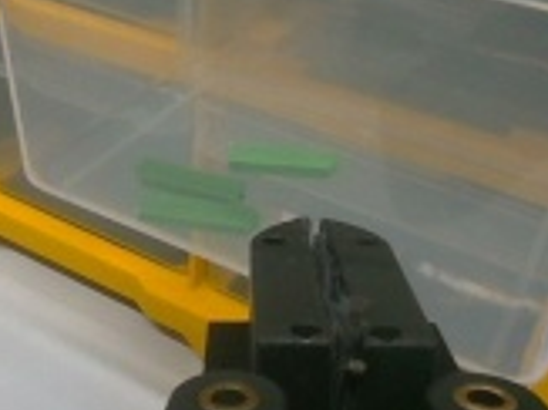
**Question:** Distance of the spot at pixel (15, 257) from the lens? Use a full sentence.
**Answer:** Along the camera's viewing axis, the spot at pixel (15, 257) is 12.4 inches out.

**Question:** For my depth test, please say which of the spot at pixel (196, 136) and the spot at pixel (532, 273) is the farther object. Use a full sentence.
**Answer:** Of the spot at pixel (196, 136) and the spot at pixel (532, 273), the more remote from the camera is the spot at pixel (196, 136).

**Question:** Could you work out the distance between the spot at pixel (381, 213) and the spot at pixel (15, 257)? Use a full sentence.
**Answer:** From the spot at pixel (381, 213) to the spot at pixel (15, 257) it is 9.7 inches.

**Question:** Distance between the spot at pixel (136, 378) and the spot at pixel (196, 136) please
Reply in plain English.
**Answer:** Straight-line distance, the spot at pixel (136, 378) to the spot at pixel (196, 136): 6.6 inches.

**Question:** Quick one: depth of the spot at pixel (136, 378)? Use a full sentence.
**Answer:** Along the camera's viewing axis, the spot at pixel (136, 378) is 10.5 inches out.

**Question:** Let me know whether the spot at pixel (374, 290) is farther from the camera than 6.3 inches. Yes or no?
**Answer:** no

